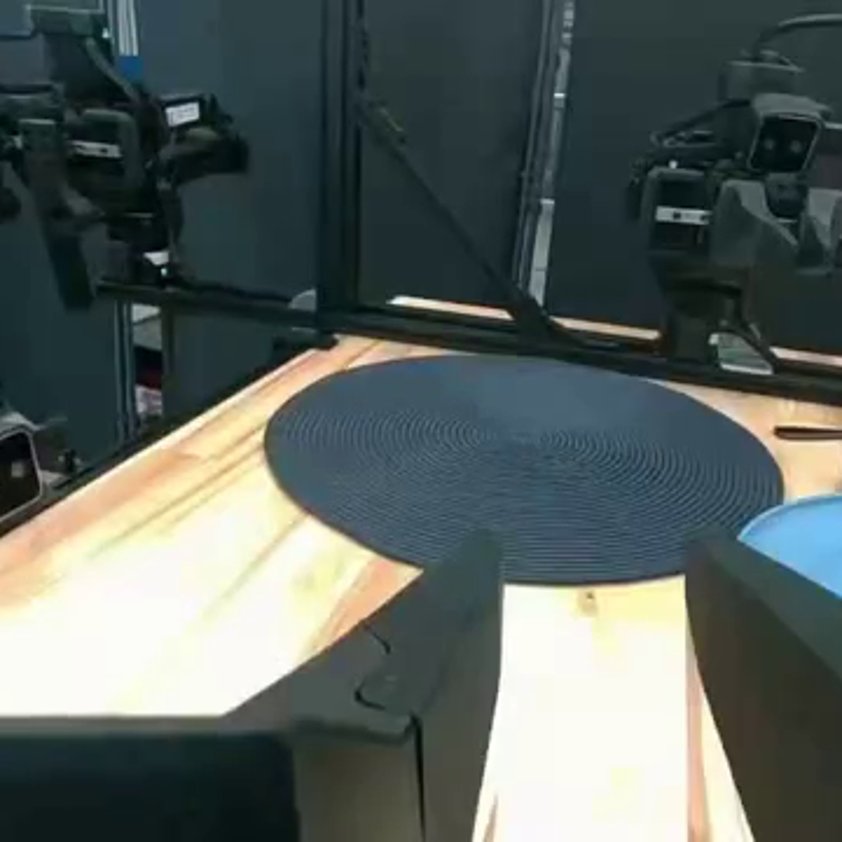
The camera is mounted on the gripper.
**Question:** What's the left-right separation from the fingertips to the napkin at (529, 468)? Report lengths in meters. Leave out the unit. Use signs: + is right.
**Answer:** -0.006

**Question:** Going 0.58 m along the direction the fingers point: short of the napkin at (529, 468) still?
**Answer:** Nope

